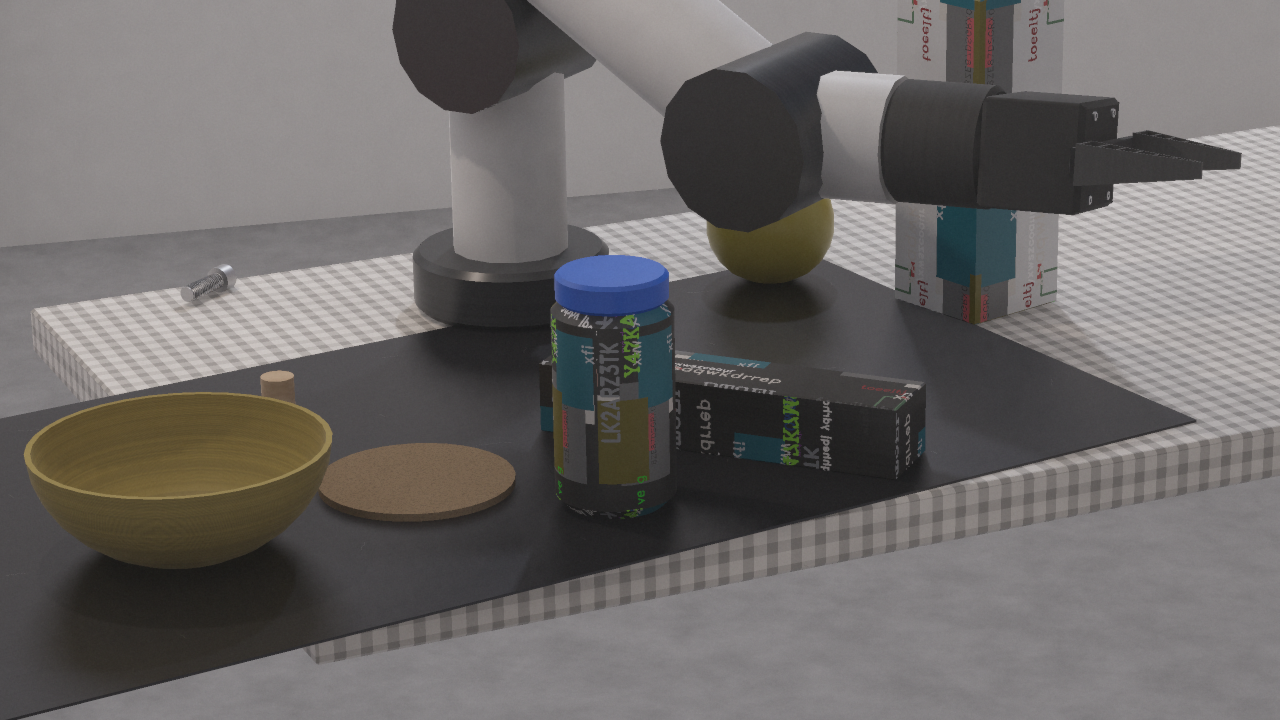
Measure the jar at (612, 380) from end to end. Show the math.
Actual size ≈ 13.0 cm
Edges: (611, 255), (615, 518)
Size in pixels = √((615 - 611)² + (518 - 255)²) = 263 px
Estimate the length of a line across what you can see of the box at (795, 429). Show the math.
Actual size ≈ 5.4 cm
Edges: (791, 465), (804, 367)
Size in pixels = √((804 - 791)² + (465 - 367)²) = 99 px
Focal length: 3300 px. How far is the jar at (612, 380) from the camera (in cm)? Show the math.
Distance = focal length × actual size / size in pixels = 3300 × 13.0 / 263 = 163.1 cm
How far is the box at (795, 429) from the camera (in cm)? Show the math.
Distance = focal length × actual size / size in pixels = 3300 × 5.4 / 99 = 180.0 cm
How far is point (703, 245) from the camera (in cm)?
207.9
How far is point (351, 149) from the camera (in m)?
5.181
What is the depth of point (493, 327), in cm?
191.7
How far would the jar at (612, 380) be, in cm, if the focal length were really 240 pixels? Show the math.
Distance = focal length × actual size / size in pixels = 240 × 13.0 / 263 = 11.9 cm
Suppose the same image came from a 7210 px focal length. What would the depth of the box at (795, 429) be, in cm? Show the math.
Distance = focal length × actual size / size in pixels = 7210 × 5.4 / 99 = 393.3 cm
